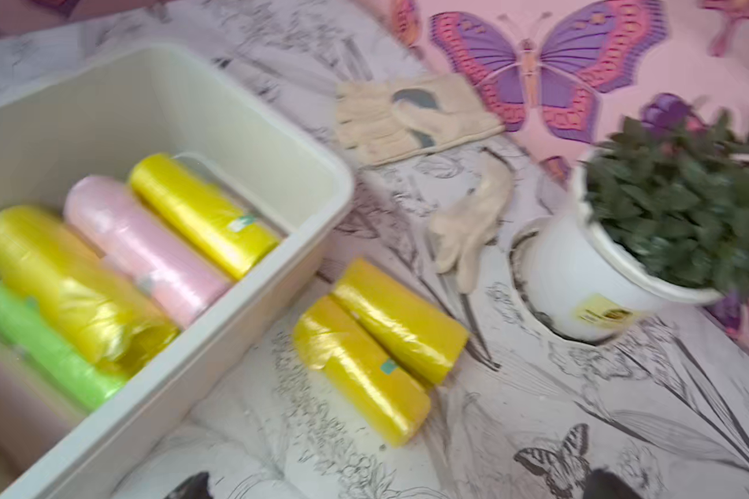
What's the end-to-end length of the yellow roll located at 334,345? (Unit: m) 0.131 meters.
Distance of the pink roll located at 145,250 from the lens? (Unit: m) 0.290 meters.
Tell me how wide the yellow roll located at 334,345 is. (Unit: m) 0.048 meters.
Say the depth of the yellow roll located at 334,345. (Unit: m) 0.329 meters.
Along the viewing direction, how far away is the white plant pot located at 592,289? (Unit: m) 0.368 meters.
